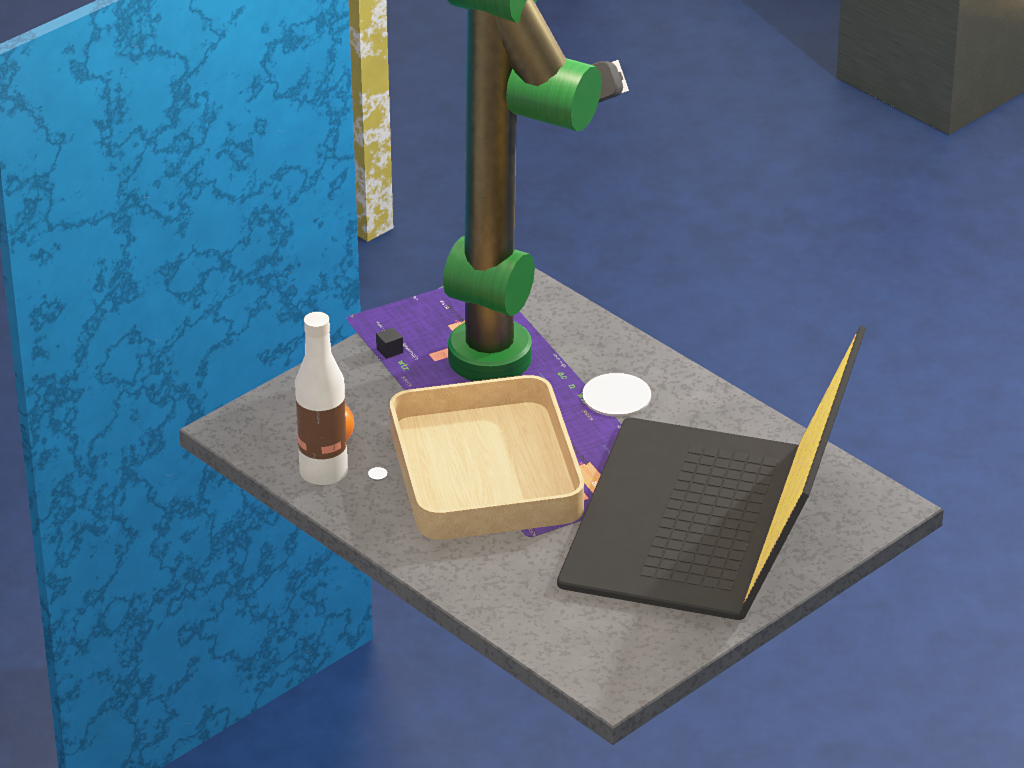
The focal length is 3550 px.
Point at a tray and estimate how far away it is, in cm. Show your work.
Location: (486, 457)
Opposite edges: (400, 467), (571, 446)
Size in pixels = √((571 - 400)² + (467 - 446)²) = 172 px
True size ≈ 21.8 cm
Depth = focal length · true size / size in pixels = 3550 · 21.8 / 172 = 449.9 cm
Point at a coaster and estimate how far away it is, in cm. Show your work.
Location: (616, 394)
Opposite edges: (583, 395), (650, 395)
Size in pixels = 650 - 583 = 67 px
True size ≈ 8.6 cm
Depth = focal length · true size / size in pixels = 3550 · 8.6 / 67 = 455.7 cm
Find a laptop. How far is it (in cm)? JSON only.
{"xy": [696, 511], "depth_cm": 433.3}
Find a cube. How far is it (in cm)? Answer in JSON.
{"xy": [389, 343], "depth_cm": 459.7}
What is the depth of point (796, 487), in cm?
416.6
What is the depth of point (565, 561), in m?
4.26
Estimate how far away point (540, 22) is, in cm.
429.8
